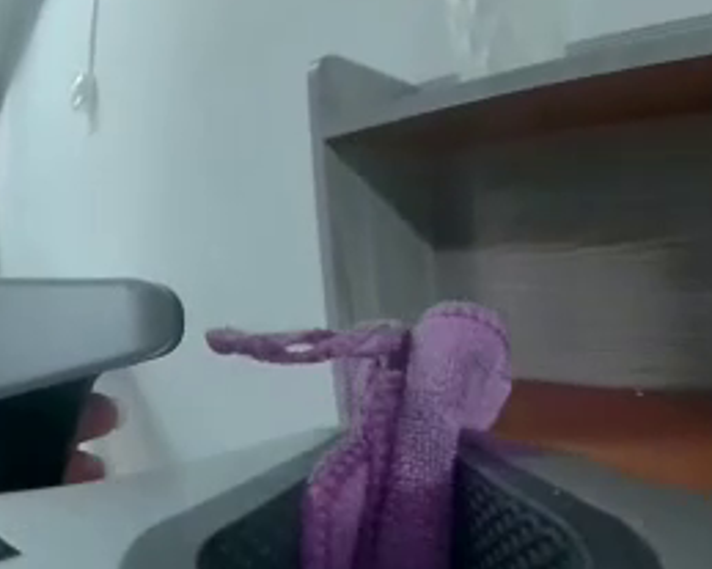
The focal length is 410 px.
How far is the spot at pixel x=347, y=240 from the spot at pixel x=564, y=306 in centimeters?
18 centimeters

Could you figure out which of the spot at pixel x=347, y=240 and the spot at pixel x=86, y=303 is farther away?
The spot at pixel x=347, y=240

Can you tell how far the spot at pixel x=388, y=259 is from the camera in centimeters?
32 centimeters

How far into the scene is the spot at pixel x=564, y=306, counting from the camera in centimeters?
30 centimeters

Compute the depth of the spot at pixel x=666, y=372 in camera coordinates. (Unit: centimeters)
26 centimeters

